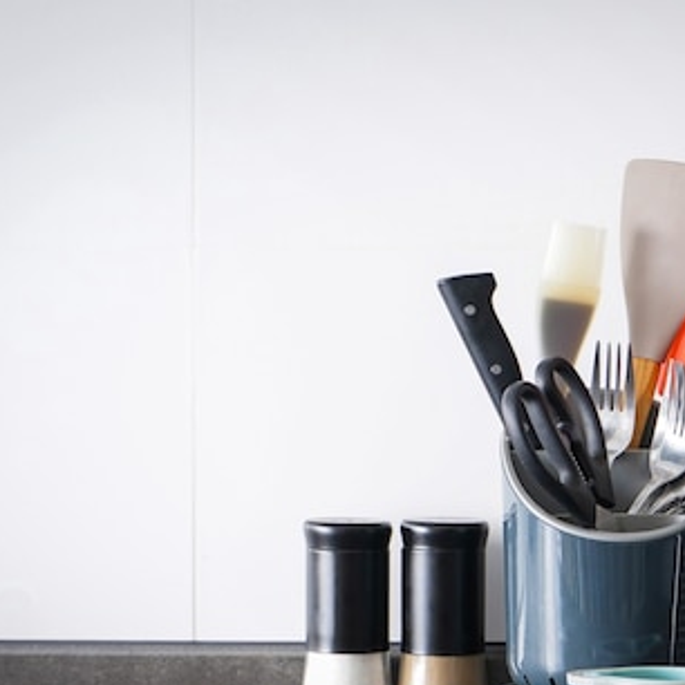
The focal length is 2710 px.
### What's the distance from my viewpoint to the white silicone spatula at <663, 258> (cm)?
161.7 centimeters

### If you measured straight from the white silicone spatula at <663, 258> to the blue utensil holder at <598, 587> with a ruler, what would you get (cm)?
22.0 centimeters

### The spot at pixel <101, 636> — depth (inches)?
66.1 inches

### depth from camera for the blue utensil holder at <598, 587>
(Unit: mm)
1512 millimeters

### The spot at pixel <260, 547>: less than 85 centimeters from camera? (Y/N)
N

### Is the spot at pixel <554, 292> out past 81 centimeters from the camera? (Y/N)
Y

